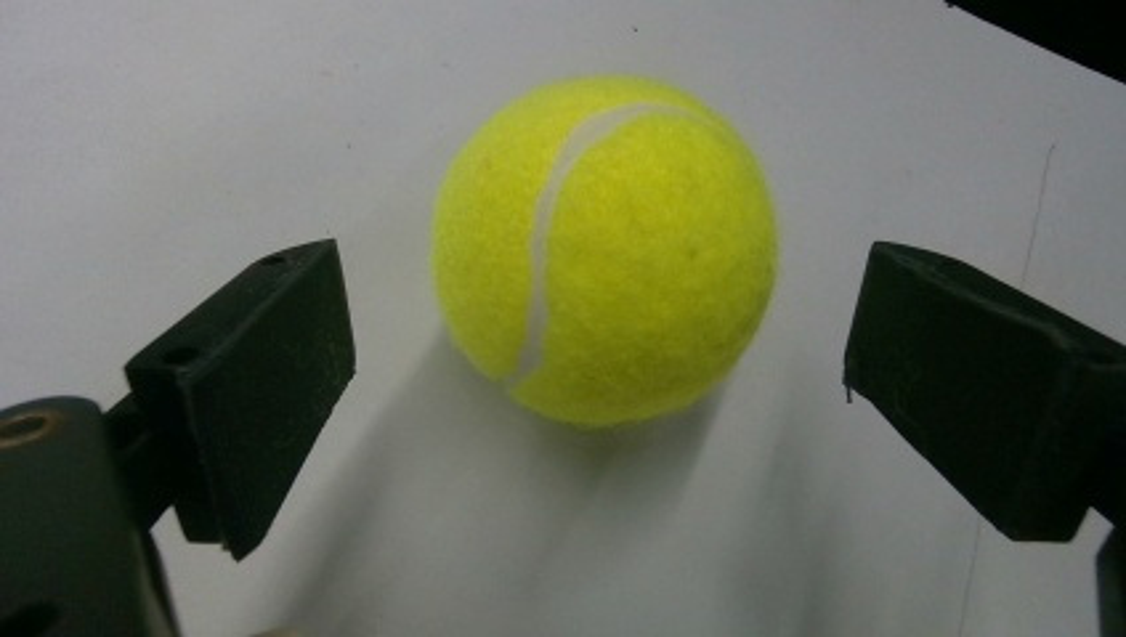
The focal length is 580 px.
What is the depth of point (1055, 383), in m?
0.061
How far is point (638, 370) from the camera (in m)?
0.090
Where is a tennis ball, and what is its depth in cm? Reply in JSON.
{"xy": [604, 258], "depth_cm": 8.4}
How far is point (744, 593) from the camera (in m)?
0.122
